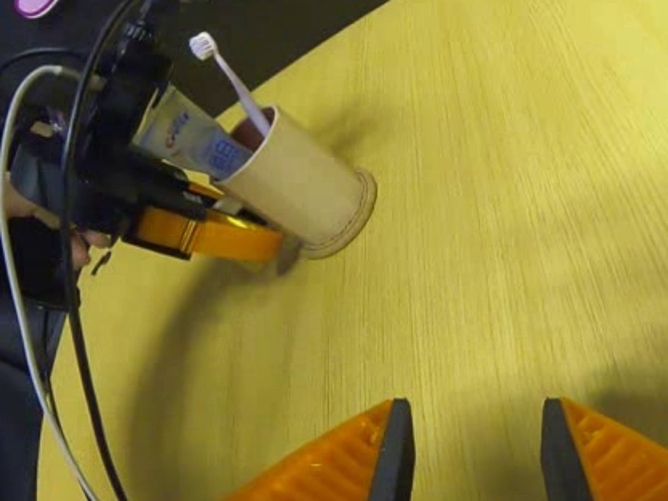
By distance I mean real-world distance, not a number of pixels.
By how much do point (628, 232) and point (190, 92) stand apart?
2.147 ft

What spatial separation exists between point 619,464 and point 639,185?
19.7 centimetres

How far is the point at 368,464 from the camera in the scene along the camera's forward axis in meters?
0.12

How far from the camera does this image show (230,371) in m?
0.42

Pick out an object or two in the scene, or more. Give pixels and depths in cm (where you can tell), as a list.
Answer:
- hanging cable (84,370)
- coaster (363,214): 39.4 cm
- cup (302,179): 37.5 cm

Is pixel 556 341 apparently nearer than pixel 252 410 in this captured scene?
Yes

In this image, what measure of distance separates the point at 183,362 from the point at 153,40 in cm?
33.1

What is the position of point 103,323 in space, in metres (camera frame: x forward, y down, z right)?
(0.699, 0.127, -0.341)

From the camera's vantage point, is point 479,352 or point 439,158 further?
point 439,158

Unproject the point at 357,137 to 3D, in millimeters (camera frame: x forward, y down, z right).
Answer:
(463, -117, 19)

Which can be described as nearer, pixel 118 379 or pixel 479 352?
pixel 479 352

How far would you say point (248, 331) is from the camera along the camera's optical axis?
0.43 metres

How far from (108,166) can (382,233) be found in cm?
19.9

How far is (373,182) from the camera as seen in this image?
41.0cm

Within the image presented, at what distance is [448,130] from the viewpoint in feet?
1.24

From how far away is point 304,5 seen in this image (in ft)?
1.92

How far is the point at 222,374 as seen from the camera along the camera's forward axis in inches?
16.77

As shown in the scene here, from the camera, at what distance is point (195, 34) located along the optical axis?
2.005 ft
